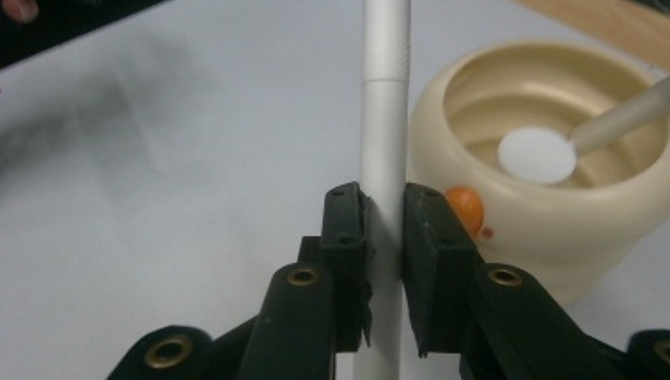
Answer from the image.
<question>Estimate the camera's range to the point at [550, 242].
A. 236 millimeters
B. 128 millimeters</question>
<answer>B</answer>
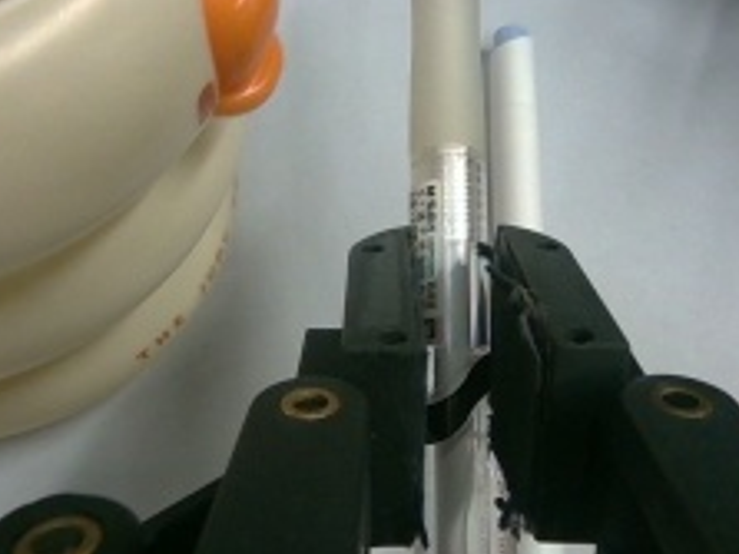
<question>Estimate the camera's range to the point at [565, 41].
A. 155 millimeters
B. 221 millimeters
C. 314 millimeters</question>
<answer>B</answer>
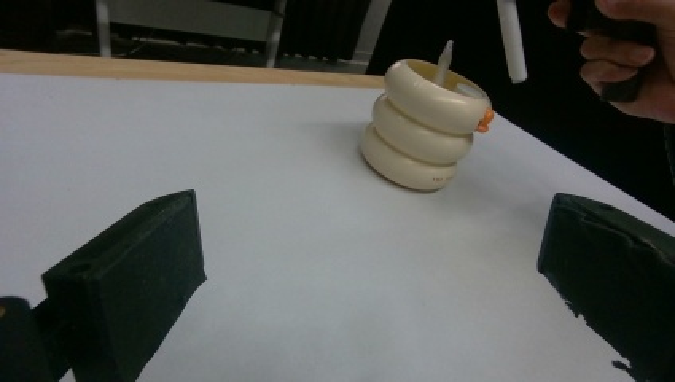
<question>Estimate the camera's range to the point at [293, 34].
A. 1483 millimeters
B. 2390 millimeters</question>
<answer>B</answer>
